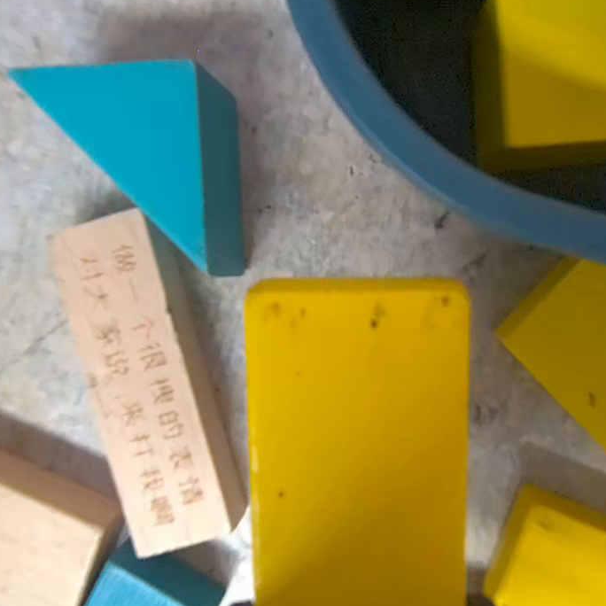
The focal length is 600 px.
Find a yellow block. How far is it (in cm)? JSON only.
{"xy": [358, 348], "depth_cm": 7.6}
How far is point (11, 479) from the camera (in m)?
0.147
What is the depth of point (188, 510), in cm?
14.1
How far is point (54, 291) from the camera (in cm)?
15.3
